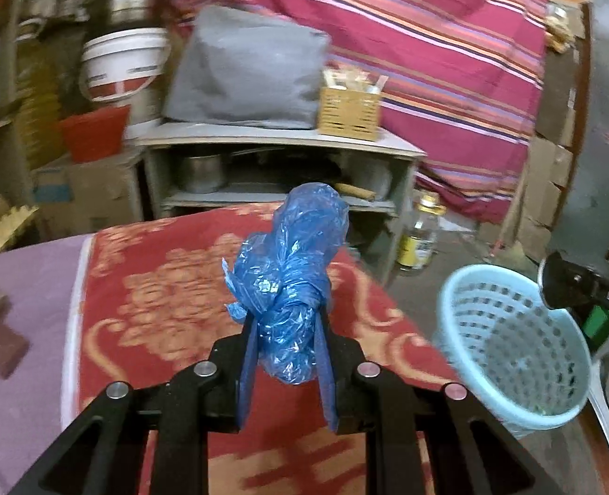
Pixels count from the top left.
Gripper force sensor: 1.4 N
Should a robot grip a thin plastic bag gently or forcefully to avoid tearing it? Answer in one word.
Gently
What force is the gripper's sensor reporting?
It reads 1.4 N.
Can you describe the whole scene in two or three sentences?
A black gripper holds a crumpled blue plastic bag above a red and gold patterned cloth in a cluttered room. Behind it is a low shelf unit with a grey covered object and a small yellow basket on top, next to a striped pink hanging cloth. A light blue perforated basket stands on the floor to the right, and buckets and boxes are piled up on the left.
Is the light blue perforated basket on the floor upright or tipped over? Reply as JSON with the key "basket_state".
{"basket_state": "upright"}
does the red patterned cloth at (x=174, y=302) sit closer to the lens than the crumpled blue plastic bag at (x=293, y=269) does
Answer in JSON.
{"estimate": false}
